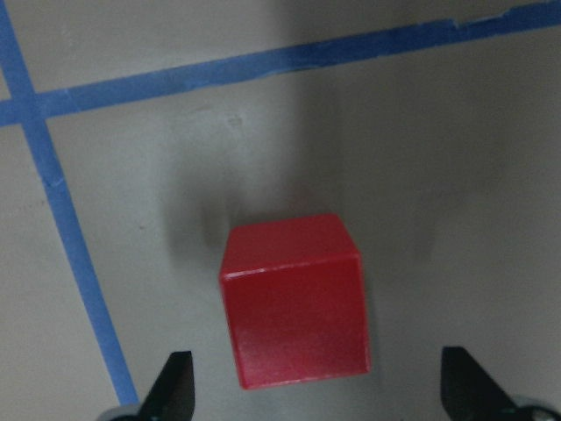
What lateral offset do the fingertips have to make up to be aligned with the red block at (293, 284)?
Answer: left by 0.9cm
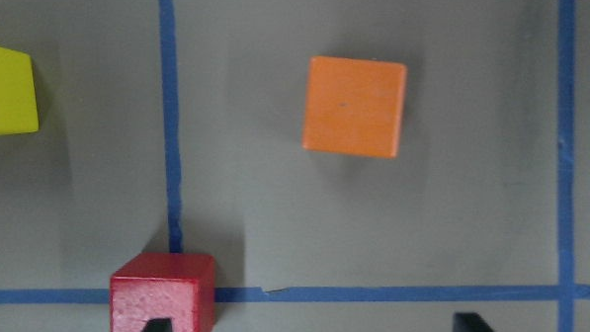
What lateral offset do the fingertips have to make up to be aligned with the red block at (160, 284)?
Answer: left by 7.5cm
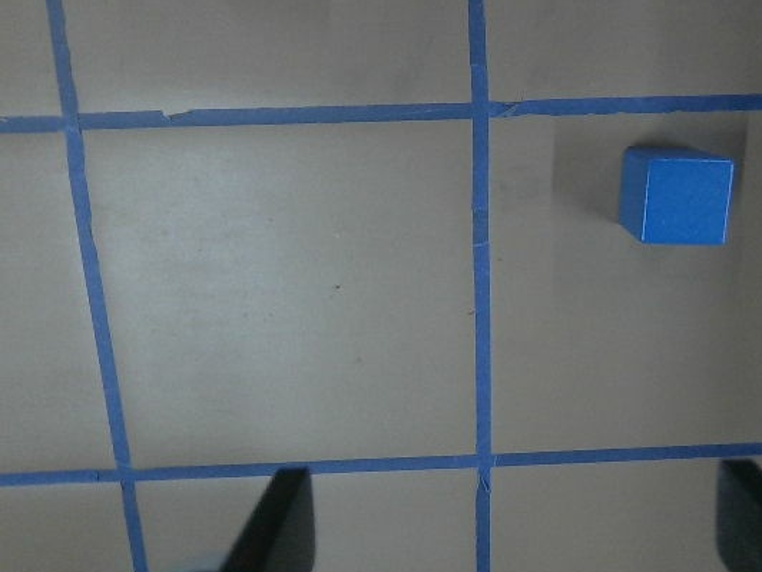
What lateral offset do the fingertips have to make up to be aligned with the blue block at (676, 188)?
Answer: right by 10.7cm
